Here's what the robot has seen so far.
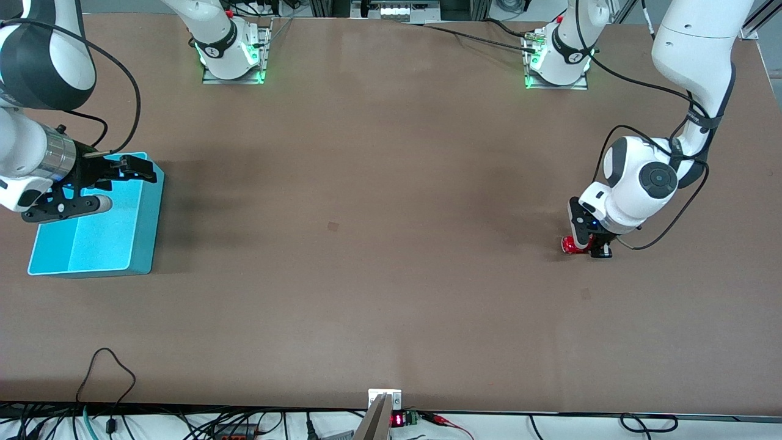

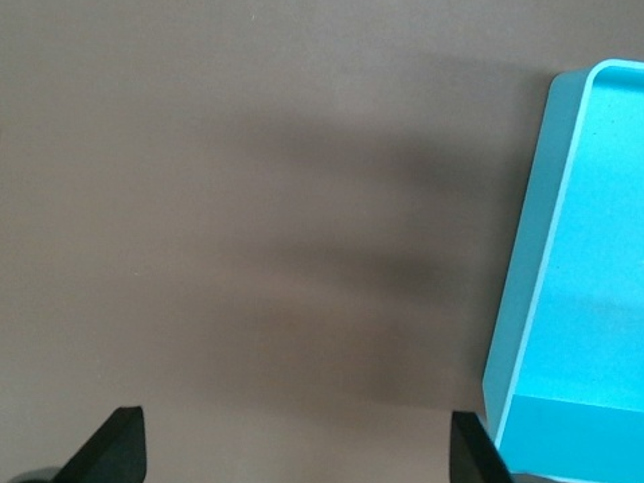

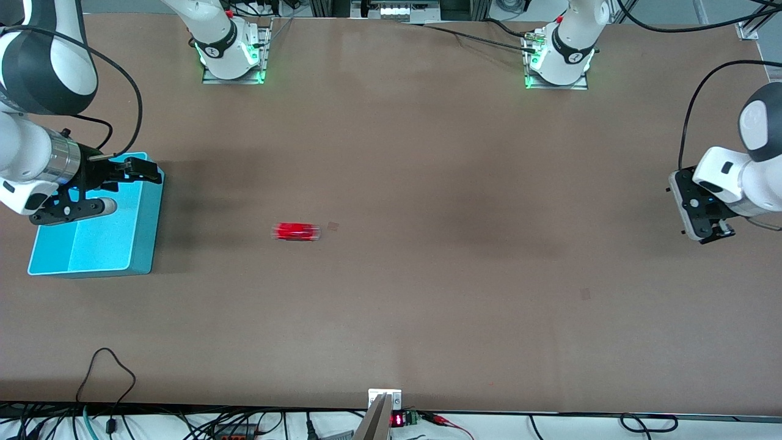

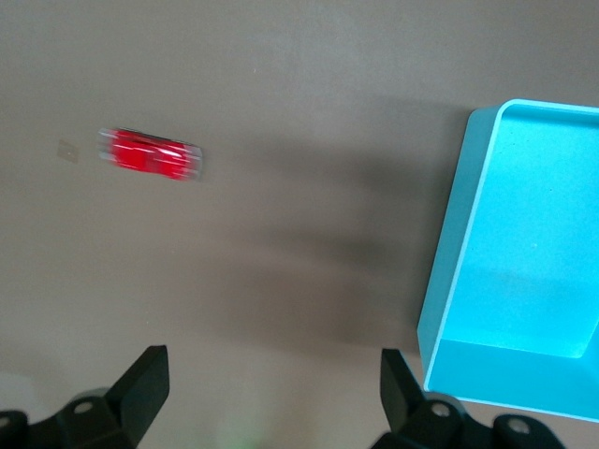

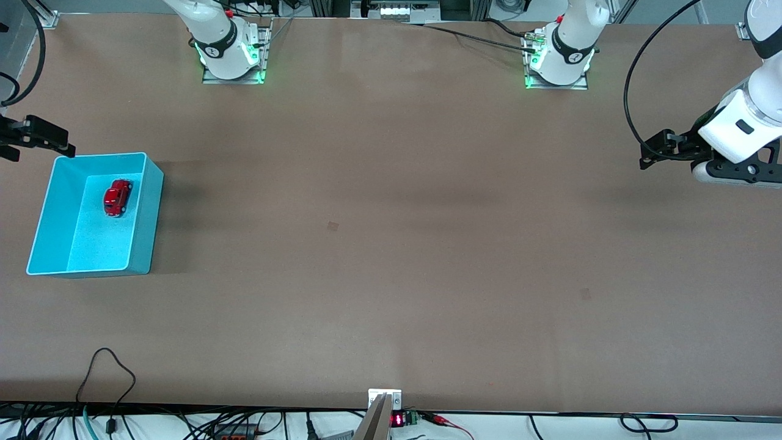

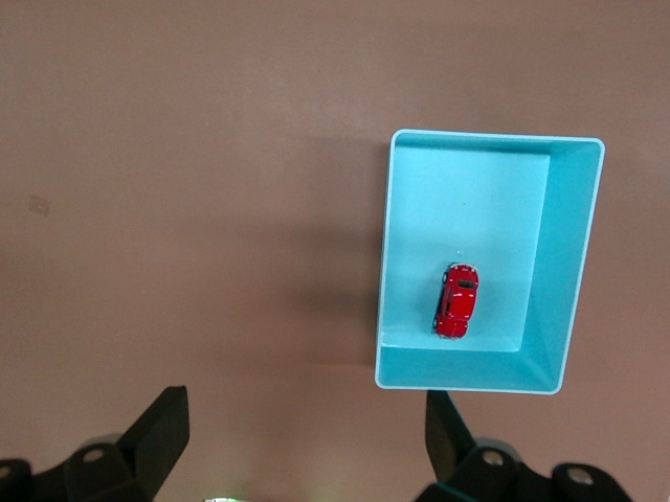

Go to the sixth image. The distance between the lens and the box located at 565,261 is 51cm.
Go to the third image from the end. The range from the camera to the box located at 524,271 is 45cm.
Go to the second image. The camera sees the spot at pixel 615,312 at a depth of 47cm.
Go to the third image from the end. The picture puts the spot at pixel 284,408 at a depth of 57cm.
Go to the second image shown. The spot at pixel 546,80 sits 41cm from the camera.
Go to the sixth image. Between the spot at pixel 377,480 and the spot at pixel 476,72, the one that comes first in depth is the spot at pixel 476,72.
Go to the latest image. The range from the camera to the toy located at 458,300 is 55cm.
